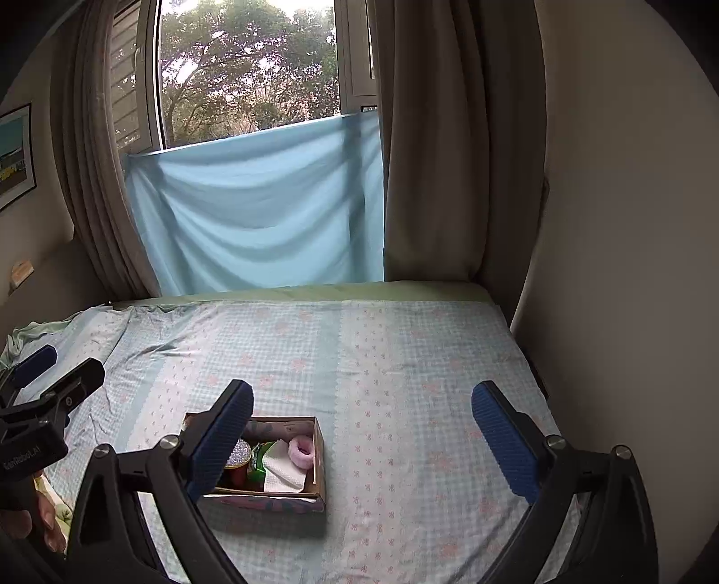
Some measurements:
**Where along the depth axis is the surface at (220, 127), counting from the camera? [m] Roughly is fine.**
0.87

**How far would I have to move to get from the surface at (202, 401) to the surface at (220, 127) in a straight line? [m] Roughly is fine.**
1.06

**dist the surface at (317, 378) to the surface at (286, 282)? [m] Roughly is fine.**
0.71

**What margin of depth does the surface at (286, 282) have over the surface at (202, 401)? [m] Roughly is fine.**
0.65

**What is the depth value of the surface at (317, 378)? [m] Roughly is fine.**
0.71

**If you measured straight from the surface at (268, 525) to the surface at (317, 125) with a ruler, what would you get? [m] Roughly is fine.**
1.23

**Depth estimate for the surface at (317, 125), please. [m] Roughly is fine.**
0.88

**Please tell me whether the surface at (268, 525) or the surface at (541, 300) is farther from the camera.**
surface at (541, 300)

